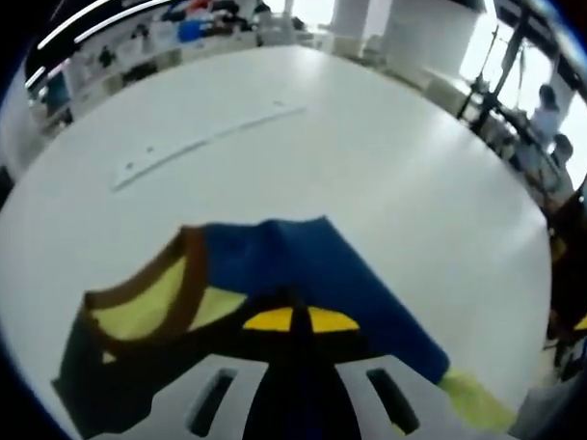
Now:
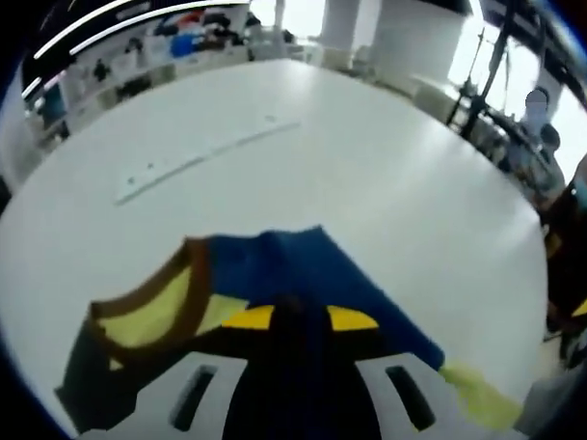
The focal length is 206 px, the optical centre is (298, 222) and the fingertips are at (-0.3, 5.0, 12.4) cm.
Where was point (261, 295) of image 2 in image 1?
[260, 289]
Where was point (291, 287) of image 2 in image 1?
[291, 279]
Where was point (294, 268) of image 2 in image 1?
[296, 261]
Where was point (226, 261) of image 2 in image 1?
[222, 252]
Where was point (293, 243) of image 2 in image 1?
[295, 233]
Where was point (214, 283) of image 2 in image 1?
[210, 274]
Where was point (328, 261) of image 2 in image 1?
[331, 252]
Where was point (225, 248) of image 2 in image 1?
[221, 237]
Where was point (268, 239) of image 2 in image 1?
[269, 229]
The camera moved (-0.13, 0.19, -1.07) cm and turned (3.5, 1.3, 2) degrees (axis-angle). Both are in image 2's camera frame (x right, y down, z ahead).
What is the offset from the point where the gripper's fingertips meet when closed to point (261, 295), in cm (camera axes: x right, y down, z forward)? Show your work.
In image 1: (260, 289)
Lens distortion: small
Corrected for the turn = (260, 289) rotated by (-3.5, -1.3, -2) degrees = (257, 305)
Shift in y = 305 - 295 = 10 px
Pixels from centre = 305 - 222 = 83 px
Depth = (focal length * move down - pixels from centre * move ahead) / shift = (206 * 0.19 - 83 * (-1.07)) / 10 = (39.14 - (-88.81)) / 10 = 127.95 / 10 = 12.8 cm
Right of the camera ~ -2.4 cm
Down from the camera ~ 4.8 cm
Offset = (right, down, depth) - fingertips = (-2.4, 4.8, 12.8) - (-0.3, 5.0, 12.4) = (-2.1, -0.2, 0.4) cm
If I closed now, would that point be between the fingertips? maybe
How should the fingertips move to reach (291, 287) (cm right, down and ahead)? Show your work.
In image 1: (291, 279)
Lens distortion: small
Corrected for the turn = (291, 279) rotated by (-3.5, -1.3, -2) degrees = (288, 293)
Shift in y = 293 - 287 = 6 px, too small to triangulate
Depth by eye ~ 14.2 cm
Right of the camera = (x - centre x) * depth / focal length = (291 - 298) * 14.2 / 206 = -0.5 cm
Down from the camera = (y - centre y) * depth / focal length = (287 - 222) * 14.2 / 206 = 4.5 cm
Offset = (right, down, depth) - fingertips = (-0.5, 4.5, 14.2) - (-0.3, 5.0, 12.4) = (-0.2, -0.5, 1.8) cm
If I closed now, would that point be between the fingertips? no
